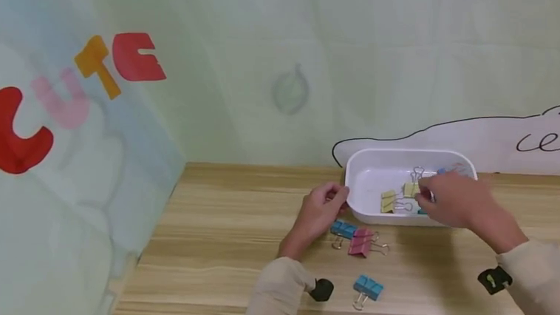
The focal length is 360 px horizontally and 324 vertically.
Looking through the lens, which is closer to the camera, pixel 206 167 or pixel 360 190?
pixel 360 190

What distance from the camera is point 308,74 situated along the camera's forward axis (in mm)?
571

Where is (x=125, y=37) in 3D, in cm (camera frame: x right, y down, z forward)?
(-22.7, -19.9, 57.3)

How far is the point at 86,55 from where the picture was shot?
0.531 metres

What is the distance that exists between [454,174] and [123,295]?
561 millimetres

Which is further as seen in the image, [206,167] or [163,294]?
[206,167]

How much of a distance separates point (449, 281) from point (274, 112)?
43.2 cm

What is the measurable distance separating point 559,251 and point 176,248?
0.590 meters

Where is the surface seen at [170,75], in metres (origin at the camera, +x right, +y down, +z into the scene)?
(-0.175, -0.150, 0.623)

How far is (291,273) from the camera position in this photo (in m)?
0.519

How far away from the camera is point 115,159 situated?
61.1 cm

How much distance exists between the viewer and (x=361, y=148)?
69.8cm

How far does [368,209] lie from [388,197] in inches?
1.87

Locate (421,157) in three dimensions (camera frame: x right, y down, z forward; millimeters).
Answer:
(276, 2, 678)

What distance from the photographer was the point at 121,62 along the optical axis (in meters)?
0.589

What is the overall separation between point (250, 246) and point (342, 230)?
0.542 feet

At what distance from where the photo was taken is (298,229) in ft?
1.897

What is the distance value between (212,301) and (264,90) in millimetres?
380

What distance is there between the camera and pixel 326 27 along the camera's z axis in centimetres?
48.5

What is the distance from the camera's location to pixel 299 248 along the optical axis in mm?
559
